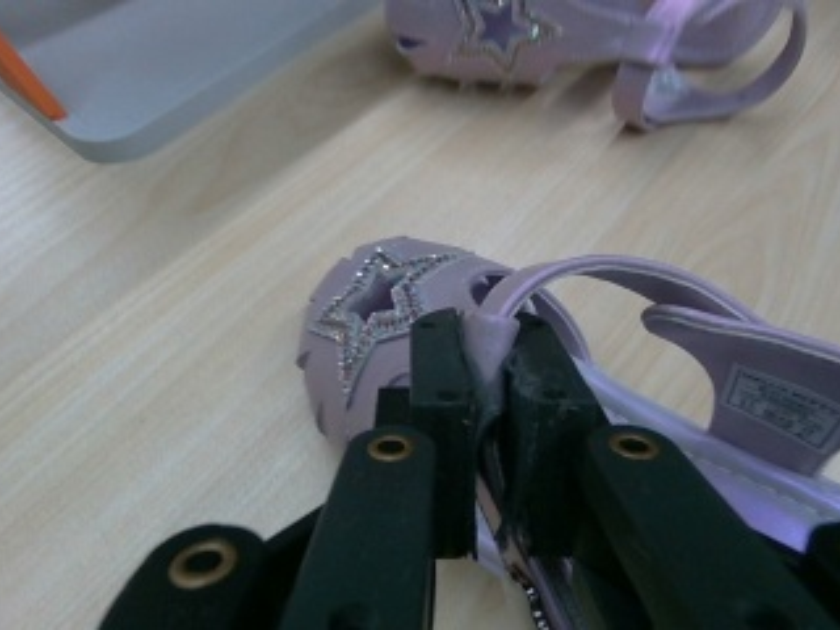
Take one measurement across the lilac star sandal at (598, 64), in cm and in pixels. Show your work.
Actual size: about 16.0 cm
Endpoints: (413, 64), (796, 64)
Size in pixels = 796 - 413 = 383 px
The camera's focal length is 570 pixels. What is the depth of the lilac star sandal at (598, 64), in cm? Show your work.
Depth = focal length * actual size / size in pixels = 570 * 16.0 / 383 = 23.8 cm
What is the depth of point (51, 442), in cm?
17.8
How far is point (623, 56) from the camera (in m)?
0.22
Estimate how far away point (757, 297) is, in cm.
21.2
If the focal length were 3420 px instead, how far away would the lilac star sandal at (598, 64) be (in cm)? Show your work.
Depth = focal length * actual size / size in pixels = 3420 * 16.0 / 383 = 142.9 cm
